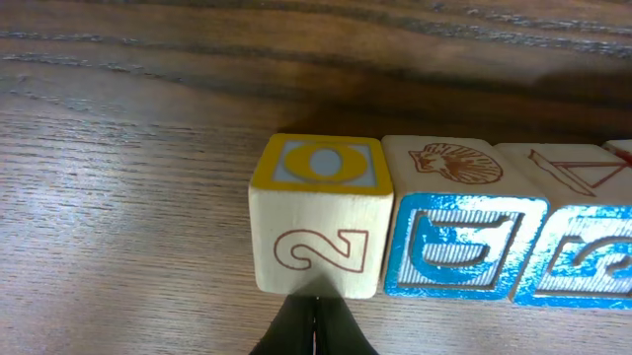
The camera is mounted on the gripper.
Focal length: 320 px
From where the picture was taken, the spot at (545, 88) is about 8.1 cm away.
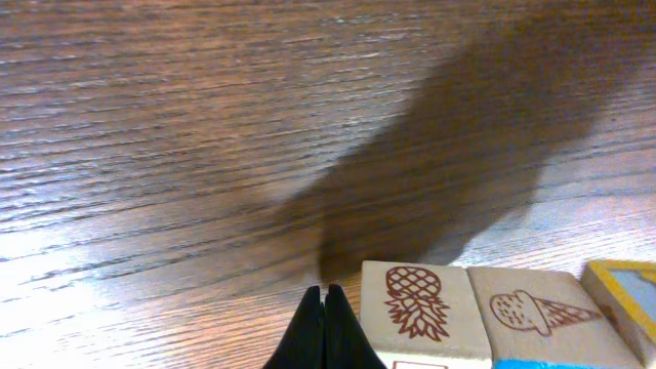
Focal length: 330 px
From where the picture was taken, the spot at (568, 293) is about 9.3 cm away.
